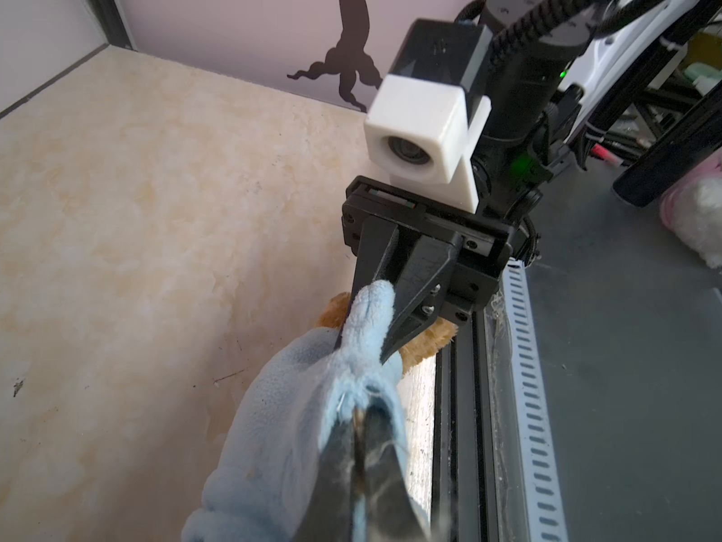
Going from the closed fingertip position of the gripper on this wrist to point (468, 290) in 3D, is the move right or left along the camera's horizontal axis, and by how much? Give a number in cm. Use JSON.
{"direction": "right", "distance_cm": 6.7}

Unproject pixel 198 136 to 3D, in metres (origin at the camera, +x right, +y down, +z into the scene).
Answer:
(-0.275, -0.213, 0.496)

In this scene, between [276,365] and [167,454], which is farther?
[167,454]

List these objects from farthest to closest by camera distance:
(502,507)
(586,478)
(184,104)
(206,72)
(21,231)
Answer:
(206,72) → (184,104) → (21,231) → (586,478) → (502,507)

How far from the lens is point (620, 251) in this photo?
0.518 metres

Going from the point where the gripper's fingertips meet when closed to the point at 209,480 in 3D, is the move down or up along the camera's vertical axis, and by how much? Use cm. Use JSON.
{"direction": "down", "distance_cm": 3.5}

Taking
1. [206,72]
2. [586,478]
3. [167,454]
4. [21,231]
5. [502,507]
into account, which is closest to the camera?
[167,454]

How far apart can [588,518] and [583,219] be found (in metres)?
0.425

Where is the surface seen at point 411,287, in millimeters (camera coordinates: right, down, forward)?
(25, 7, 152)

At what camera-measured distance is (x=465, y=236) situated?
16.5 cm

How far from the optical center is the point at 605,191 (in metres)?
0.597

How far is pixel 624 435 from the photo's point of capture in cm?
36.1

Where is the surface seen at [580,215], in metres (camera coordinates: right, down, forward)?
(0.393, -0.094, 0.548)

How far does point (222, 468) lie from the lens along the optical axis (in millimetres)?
126

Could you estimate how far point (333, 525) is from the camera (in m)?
0.058

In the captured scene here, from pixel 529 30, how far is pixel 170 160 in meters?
0.508

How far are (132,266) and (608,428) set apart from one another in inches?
23.30

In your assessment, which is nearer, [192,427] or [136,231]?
[192,427]

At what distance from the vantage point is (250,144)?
19.92 inches

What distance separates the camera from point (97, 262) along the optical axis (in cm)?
36.0

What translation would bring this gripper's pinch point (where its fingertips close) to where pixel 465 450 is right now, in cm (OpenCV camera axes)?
(11.1, 12.8, 23.1)

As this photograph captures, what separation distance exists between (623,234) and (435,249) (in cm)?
57.5

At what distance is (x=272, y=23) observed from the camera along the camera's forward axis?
573mm

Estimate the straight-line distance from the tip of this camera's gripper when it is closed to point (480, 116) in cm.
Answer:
12.2

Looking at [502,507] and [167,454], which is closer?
[167,454]

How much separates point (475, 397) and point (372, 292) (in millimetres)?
282

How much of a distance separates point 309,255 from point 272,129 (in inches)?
10.49
